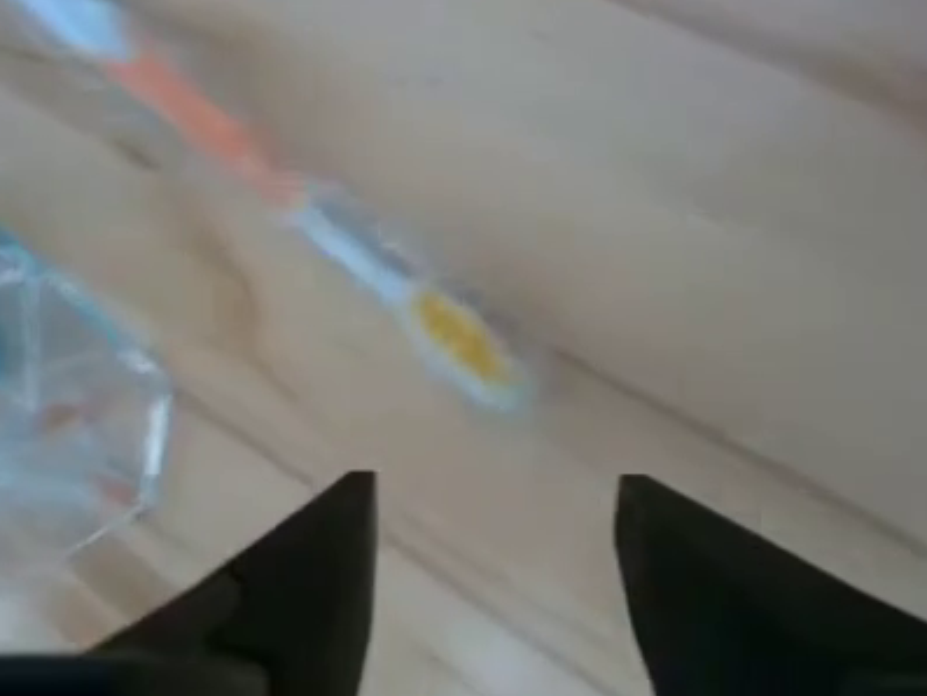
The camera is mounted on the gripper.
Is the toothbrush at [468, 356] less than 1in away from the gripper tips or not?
No
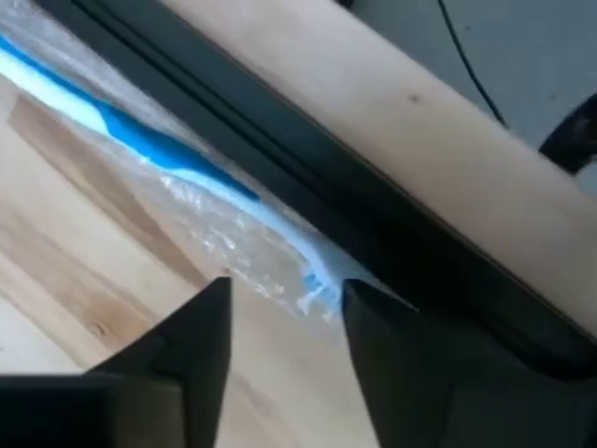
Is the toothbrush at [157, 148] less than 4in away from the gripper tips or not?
Yes
